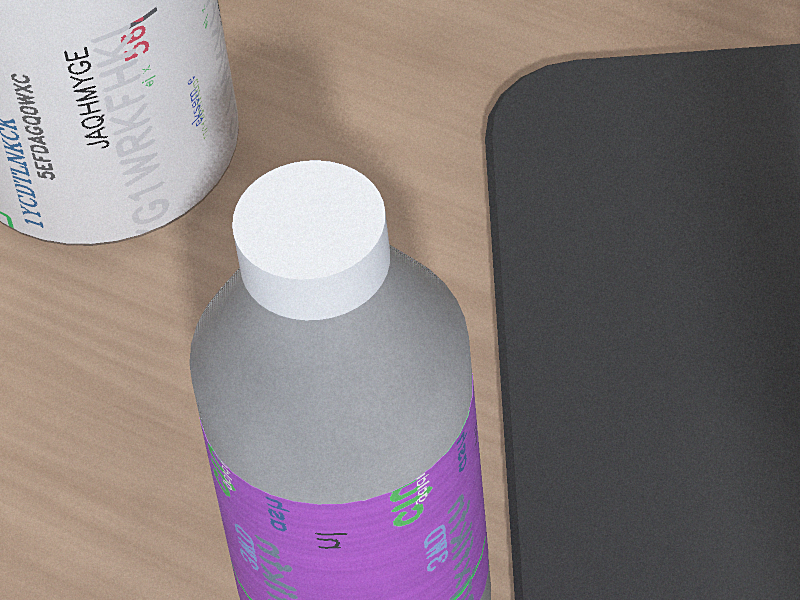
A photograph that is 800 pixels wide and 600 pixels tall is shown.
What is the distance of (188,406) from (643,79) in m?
0.150

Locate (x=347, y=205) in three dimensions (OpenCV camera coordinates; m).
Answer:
(-0.010, -0.019, 0.556)

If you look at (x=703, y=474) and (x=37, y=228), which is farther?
(x=37, y=228)

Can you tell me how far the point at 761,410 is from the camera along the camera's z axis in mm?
678

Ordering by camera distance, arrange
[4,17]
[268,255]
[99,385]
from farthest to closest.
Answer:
1. [99,385]
2. [4,17]
3. [268,255]

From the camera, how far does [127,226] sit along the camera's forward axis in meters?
0.728

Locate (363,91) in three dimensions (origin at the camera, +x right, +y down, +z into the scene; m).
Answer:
(-0.010, -0.056, 0.763)

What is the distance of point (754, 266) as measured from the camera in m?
0.704

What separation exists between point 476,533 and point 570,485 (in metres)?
0.049

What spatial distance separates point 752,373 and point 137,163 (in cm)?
16.2

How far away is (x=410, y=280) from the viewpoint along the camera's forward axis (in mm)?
574

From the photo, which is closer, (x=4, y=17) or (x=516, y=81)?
(x=4, y=17)

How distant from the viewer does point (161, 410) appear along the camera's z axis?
703mm

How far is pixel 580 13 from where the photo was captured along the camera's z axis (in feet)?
2.541

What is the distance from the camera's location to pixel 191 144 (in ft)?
2.363

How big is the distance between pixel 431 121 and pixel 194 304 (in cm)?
8.4

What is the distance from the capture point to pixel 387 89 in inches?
30.03
